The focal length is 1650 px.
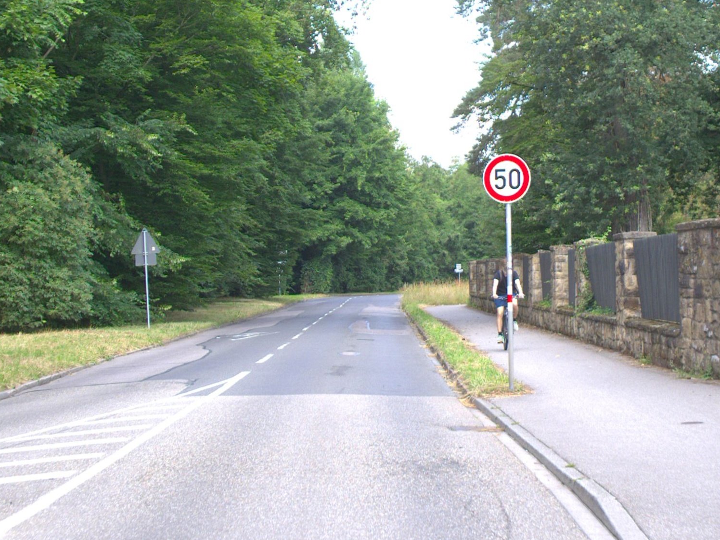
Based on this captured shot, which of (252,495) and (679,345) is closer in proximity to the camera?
(252,495)

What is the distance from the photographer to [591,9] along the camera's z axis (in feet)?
151

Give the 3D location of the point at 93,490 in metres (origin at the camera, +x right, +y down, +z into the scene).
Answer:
(-1.76, 1.45, 10.92)

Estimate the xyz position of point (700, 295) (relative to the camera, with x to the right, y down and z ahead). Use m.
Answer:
(4.54, 0.34, 22.01)

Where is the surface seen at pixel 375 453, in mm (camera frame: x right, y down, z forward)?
(122, 1474, 13382)

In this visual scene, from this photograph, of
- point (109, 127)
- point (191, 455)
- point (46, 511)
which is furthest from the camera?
point (109, 127)

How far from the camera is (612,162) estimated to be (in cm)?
4589

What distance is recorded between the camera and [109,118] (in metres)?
52.4

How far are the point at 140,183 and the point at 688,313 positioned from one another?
105 ft

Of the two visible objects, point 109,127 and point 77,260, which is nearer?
point 77,260

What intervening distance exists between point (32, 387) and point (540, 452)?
12956 millimetres

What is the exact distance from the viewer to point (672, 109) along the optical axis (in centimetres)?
4421

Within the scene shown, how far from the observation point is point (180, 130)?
168 ft

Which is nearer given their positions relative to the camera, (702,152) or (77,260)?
(77,260)

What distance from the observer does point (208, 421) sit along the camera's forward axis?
16.3 metres

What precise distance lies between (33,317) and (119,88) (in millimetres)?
16299

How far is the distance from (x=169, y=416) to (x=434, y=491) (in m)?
6.80

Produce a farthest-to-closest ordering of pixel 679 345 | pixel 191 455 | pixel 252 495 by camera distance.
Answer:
pixel 679 345, pixel 191 455, pixel 252 495

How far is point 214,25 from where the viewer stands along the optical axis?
5582cm

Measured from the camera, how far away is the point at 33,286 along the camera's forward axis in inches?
1610

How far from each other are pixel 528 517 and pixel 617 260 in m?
22.5

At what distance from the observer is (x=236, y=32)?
182 ft

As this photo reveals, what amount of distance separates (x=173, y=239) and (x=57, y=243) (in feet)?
39.2
